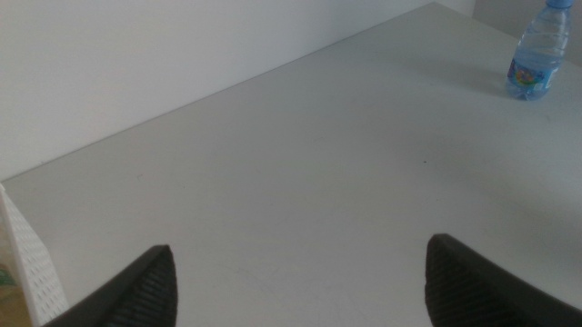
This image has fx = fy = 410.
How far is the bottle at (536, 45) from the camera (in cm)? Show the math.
Real size ≈ 6.3 cm
Edge pixels: (520, 40), (563, 55)
Size in pixels = √((563 − 520)² + (55 − 40)²) = 46 px
Depth = focal length × real size ÷ size in pixels = 410 × 6.3 ÷ 46 = 56.2 cm
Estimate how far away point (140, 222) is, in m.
0.55
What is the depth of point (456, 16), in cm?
84.8
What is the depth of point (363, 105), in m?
0.68
